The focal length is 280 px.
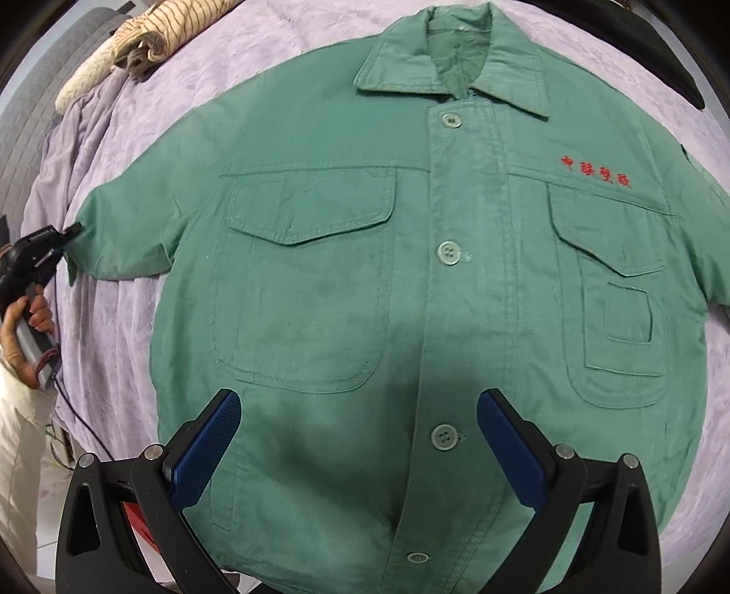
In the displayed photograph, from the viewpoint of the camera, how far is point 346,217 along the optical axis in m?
0.179

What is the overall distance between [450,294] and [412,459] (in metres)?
0.099

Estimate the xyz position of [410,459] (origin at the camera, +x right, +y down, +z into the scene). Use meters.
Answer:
(0.030, 0.087, 0.144)

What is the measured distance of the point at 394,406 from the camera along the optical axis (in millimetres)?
153

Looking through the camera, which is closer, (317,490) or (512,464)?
(512,464)

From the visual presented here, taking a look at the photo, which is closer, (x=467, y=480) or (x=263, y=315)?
(x=467, y=480)

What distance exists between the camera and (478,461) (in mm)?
131

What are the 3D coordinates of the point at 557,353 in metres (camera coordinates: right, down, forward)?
(0.122, 0.027, 0.138)

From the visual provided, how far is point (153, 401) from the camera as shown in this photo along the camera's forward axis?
21.3cm

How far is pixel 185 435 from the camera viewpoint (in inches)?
2.90

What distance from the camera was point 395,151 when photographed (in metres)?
0.180

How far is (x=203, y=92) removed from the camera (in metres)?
0.245

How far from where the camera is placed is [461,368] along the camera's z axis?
0.148 meters

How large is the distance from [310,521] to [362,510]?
42 millimetres

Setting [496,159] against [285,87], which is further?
[285,87]

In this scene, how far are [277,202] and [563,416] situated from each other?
0.239 meters

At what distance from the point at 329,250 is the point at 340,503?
0.168 metres

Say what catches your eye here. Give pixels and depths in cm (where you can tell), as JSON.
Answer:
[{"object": "green work jacket", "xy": [320, 297], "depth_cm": 17.7}, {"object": "cable", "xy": [94, 434]}]
